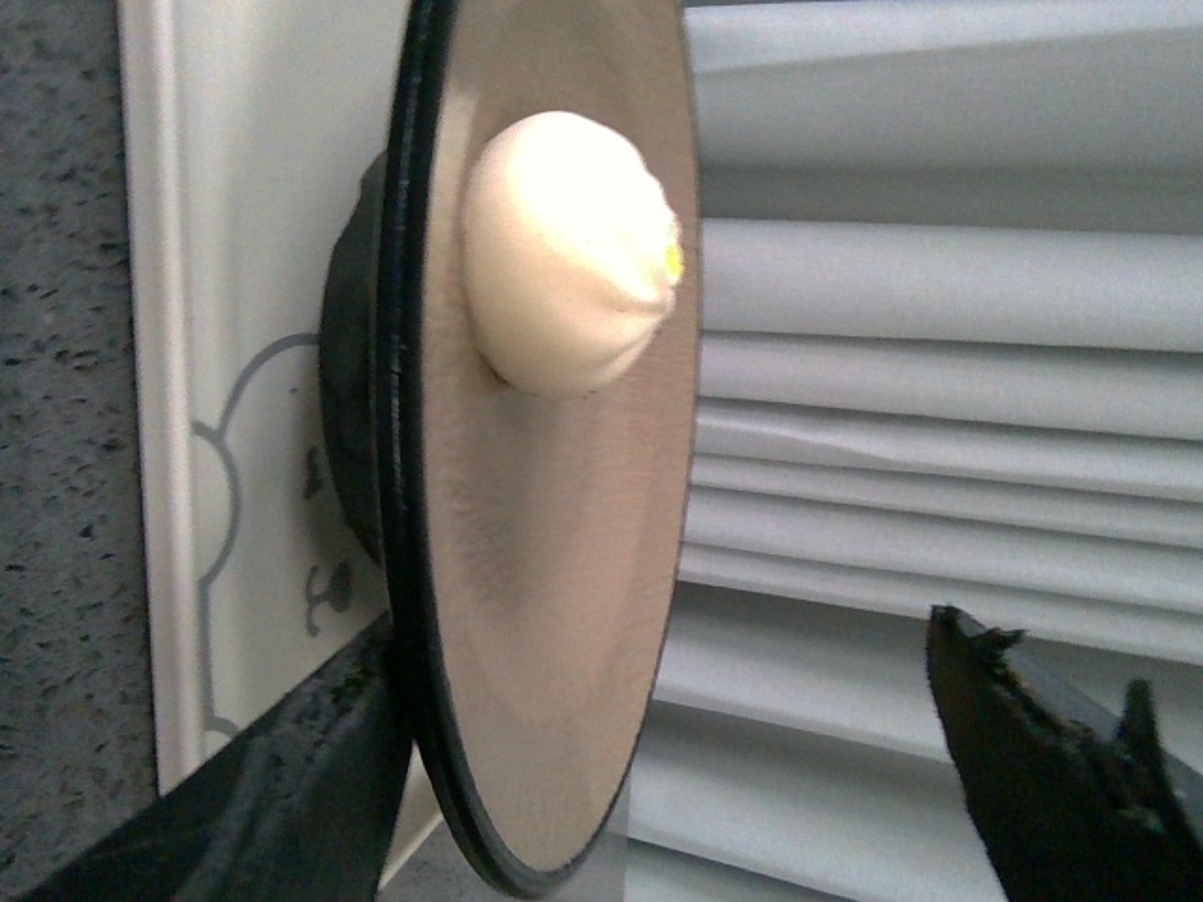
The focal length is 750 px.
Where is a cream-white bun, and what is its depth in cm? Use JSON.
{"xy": [574, 264], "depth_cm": 13.6}
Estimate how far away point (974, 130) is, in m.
0.371
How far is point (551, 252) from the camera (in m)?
0.134
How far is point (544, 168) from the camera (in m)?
0.134
